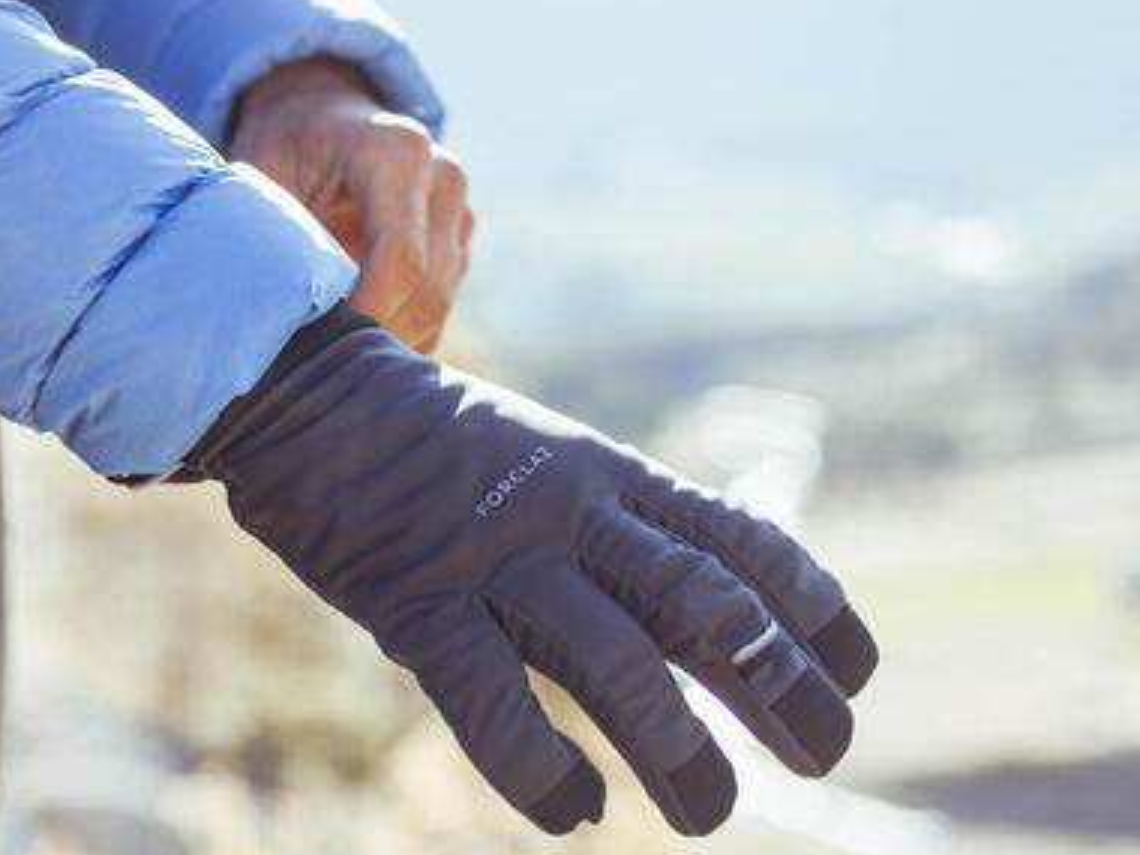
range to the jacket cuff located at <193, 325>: 39.5 in
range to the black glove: 39.6 in
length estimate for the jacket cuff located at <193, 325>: 4.1 in
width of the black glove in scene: 4.1 in
